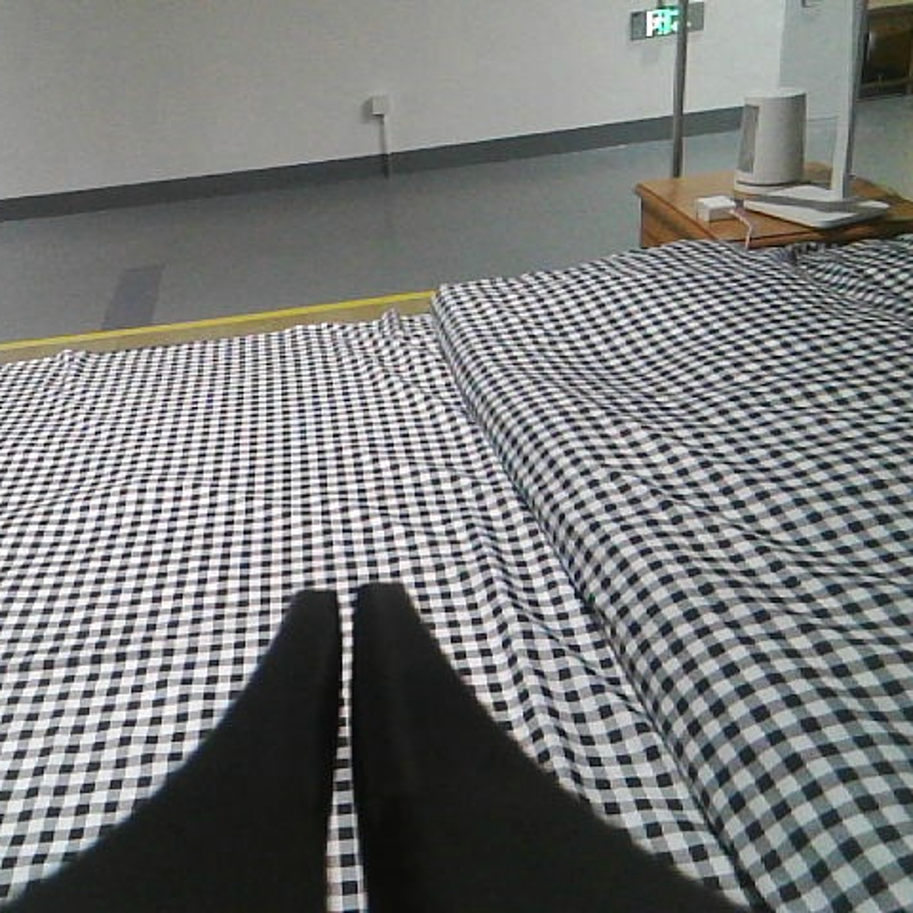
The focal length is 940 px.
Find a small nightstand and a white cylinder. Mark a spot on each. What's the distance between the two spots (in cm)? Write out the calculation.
Small nightstand: at (666, 198), depth ≈ 194.7 cm
White cylinder: at (773, 118), depth ≈ 183.5 cm
Offset in the image plane ≈ 21.0 cm
Depth offset = 194.7 - 183.5 = 11.2 cm
Distance = √(offset in the image plane² + depth offset²) = √(21.0² + 11.2²) = 23.8 cm
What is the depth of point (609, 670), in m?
0.730
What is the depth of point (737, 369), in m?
1.023
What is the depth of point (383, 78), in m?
4.569
